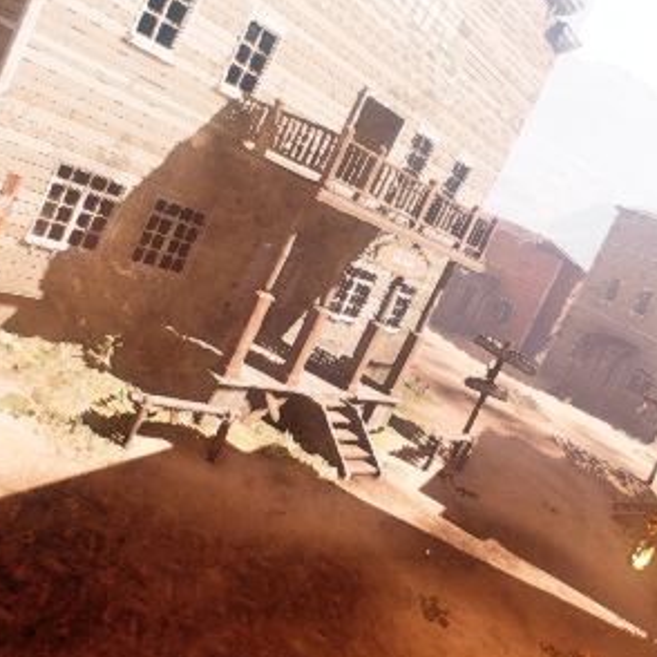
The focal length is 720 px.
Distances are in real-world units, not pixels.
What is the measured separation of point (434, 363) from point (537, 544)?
16.0 metres

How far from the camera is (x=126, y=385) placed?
13600 millimetres

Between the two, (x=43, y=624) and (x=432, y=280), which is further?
(x=432, y=280)

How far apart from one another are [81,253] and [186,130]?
9.79 ft

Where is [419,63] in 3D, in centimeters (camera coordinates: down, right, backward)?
(-648, 224, -1687)

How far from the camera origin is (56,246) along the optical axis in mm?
12964

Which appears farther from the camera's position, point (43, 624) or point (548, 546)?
point (548, 546)

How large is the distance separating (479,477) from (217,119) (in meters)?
10.6

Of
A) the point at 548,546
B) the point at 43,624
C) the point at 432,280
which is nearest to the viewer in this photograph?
the point at 43,624

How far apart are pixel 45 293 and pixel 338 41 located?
307 inches

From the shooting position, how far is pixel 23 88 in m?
11.5

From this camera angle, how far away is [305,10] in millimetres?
14086

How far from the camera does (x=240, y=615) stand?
8709 mm

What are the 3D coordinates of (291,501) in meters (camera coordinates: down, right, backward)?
(2.81, -0.55, -12.11)

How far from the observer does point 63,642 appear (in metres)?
7.21

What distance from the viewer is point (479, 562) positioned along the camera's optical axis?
13058 mm

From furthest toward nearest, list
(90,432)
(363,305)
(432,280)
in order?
(432,280), (363,305), (90,432)

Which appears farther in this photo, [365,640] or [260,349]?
[260,349]

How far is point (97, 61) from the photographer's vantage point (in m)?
12.0

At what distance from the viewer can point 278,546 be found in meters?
10.6

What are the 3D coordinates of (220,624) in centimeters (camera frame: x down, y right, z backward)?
(328, -117, -841)

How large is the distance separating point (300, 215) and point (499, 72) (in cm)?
966

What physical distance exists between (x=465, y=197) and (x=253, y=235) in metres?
7.62
